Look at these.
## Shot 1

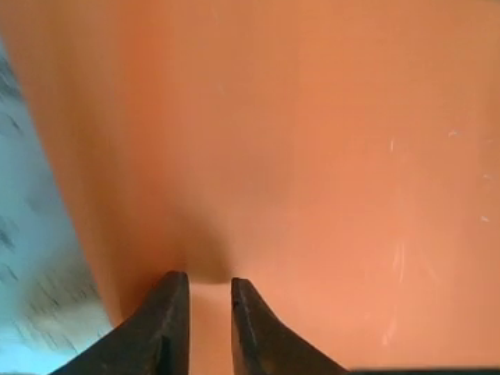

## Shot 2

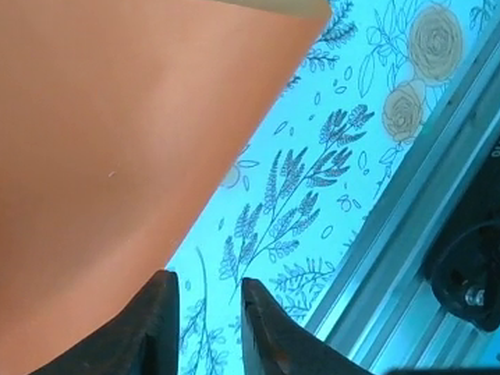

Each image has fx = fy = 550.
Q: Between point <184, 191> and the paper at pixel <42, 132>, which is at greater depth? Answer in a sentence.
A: It would be point <184, 191>.
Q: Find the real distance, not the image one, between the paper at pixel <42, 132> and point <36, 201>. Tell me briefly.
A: About 0.018 m.
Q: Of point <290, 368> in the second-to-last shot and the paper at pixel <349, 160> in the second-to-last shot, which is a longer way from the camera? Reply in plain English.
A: The paper at pixel <349, 160> in the second-to-last shot, by depth.
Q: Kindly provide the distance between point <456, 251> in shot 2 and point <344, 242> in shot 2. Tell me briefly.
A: ~0.073 m
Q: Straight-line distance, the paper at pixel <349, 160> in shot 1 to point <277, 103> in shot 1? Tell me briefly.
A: About 0.032 m, straight-line.
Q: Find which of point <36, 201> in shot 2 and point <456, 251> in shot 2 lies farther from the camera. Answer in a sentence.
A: Point <456, 251> in shot 2 is the farther one.
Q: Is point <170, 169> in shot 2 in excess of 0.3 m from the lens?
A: No
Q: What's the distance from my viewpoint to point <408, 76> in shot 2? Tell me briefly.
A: Roughly 0.285 m.
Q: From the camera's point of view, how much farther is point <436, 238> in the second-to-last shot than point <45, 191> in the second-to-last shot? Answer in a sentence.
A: I'd say 0.077 m.
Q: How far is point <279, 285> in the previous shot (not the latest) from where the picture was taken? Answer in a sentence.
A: The depth is 0.172 m.
